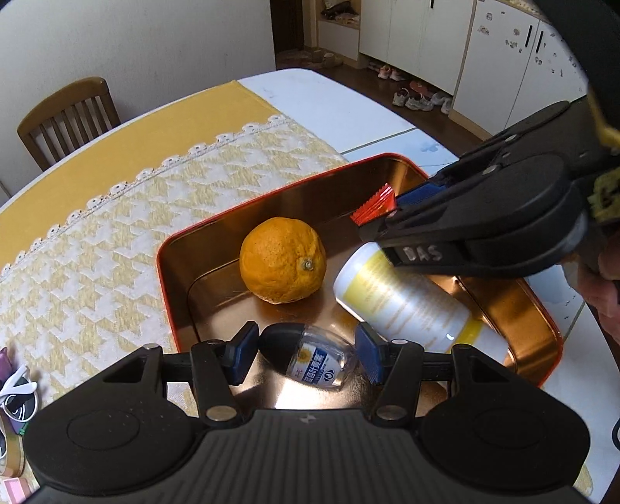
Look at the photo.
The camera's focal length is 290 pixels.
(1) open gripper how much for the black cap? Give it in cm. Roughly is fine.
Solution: 2
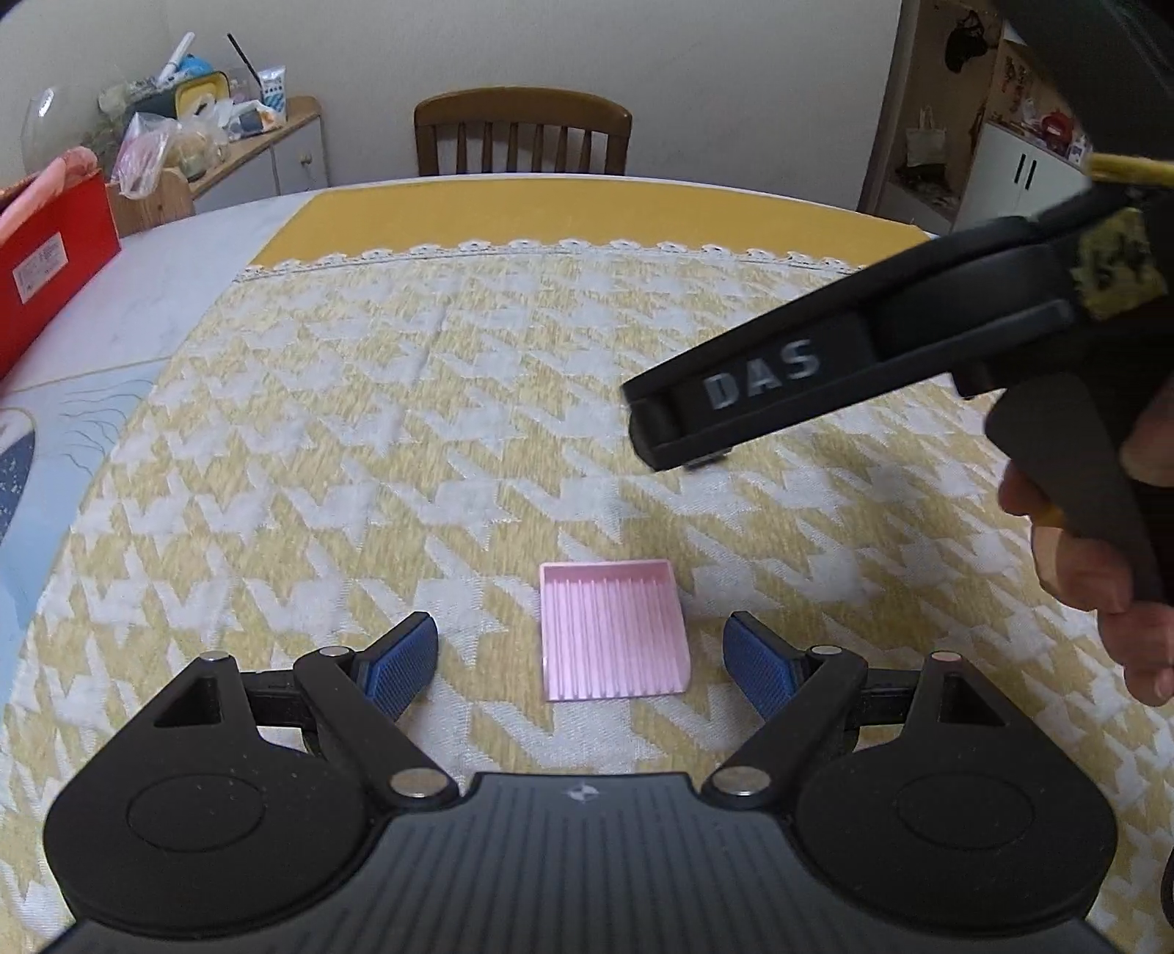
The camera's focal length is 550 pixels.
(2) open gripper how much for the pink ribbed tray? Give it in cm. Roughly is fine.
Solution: 4
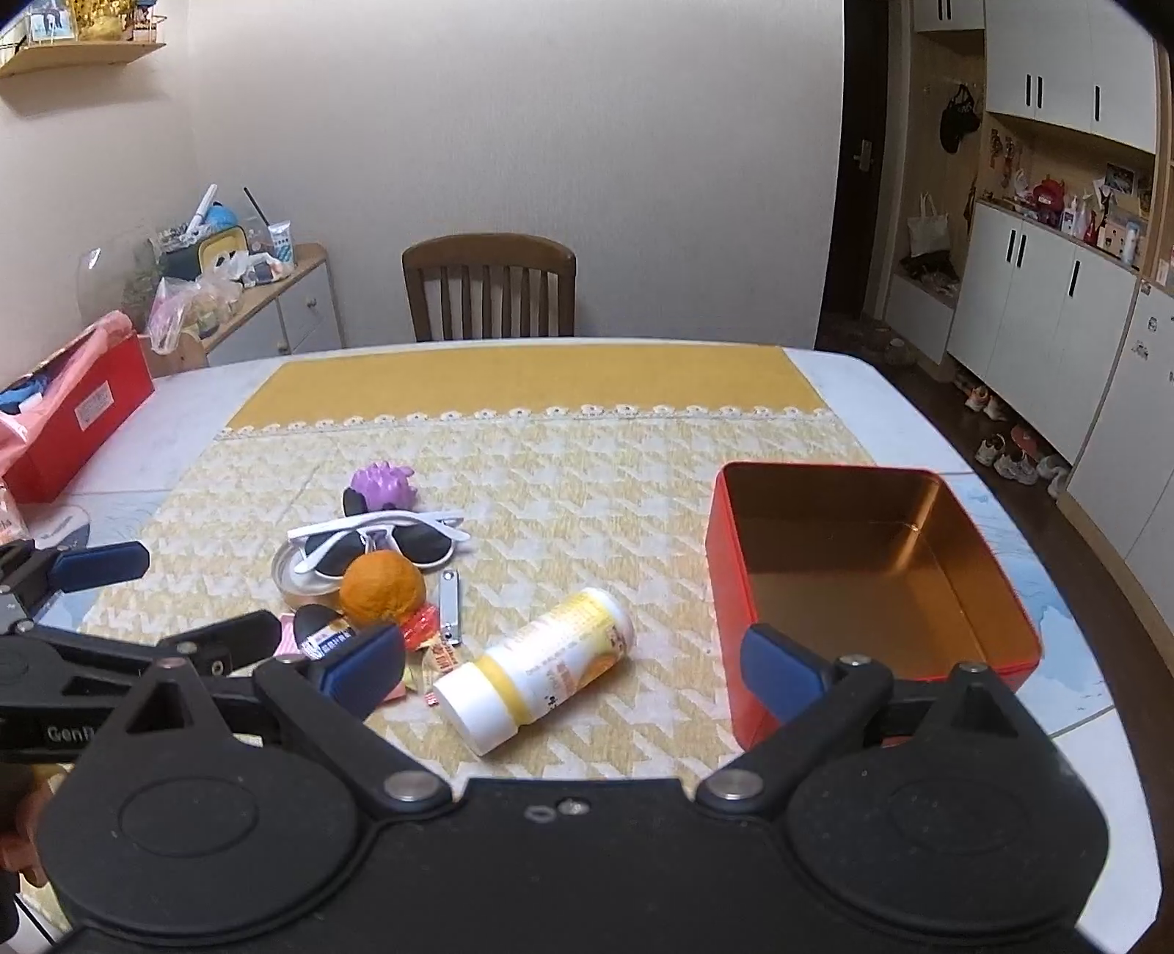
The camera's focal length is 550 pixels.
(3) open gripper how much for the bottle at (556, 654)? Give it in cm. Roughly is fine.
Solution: 4
